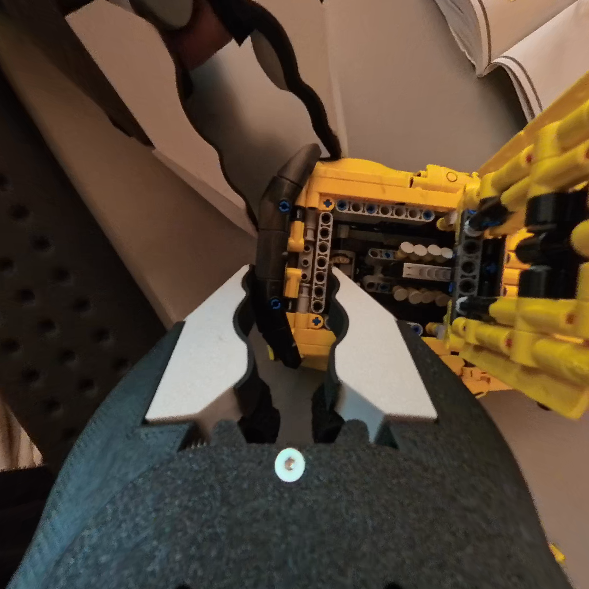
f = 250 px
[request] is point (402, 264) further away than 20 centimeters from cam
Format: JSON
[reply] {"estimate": false}
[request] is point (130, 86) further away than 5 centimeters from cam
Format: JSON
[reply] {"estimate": true}
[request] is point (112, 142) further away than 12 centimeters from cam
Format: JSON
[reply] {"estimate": true}
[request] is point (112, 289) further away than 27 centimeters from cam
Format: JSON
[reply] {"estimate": false}
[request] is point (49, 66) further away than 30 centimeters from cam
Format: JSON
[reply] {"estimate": false}
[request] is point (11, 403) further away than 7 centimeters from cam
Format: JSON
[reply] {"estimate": true}
